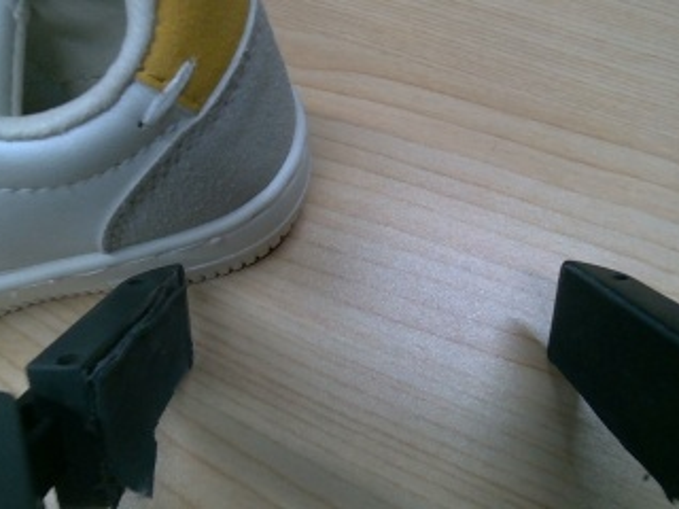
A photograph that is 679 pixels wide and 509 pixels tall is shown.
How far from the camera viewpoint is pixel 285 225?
4.29 inches

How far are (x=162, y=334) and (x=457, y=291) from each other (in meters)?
0.069

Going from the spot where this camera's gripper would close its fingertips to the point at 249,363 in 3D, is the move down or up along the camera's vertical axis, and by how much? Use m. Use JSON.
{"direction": "down", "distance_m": 0.018}

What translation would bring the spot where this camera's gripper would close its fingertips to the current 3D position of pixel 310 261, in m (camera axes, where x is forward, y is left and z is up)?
(0.003, 0.014, 0.005)

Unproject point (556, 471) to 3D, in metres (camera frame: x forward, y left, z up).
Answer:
(0.094, -0.044, -0.044)

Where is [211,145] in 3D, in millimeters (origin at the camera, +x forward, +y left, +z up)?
(77, 22, 18)

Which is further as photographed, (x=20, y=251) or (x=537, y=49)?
(x=537, y=49)

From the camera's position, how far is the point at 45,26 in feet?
0.337

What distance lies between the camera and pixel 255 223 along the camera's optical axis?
0.098m

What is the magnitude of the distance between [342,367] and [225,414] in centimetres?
2.7

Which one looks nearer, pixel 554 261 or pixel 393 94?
pixel 554 261

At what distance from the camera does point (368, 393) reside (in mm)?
101

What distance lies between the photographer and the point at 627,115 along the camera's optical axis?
5.43 inches

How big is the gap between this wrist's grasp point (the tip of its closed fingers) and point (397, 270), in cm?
0.8

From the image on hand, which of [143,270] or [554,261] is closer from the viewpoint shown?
[143,270]

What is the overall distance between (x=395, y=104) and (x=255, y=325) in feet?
0.258

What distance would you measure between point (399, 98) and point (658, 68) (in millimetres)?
84

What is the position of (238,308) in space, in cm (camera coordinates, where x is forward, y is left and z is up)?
(10.9, 2.4, -1.3)

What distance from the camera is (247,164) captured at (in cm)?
8.6

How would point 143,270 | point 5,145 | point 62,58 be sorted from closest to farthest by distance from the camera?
point 5,145 → point 143,270 → point 62,58

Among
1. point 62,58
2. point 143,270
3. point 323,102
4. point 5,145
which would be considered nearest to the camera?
point 5,145

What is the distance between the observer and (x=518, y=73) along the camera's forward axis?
0.146 metres

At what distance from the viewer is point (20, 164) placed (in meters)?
0.065

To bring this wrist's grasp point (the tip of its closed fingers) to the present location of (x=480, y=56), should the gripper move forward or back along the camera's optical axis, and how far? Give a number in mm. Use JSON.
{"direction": "forward", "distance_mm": 37}

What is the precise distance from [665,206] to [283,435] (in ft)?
0.374

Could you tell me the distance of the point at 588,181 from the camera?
5.00 inches

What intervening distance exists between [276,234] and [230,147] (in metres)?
0.031
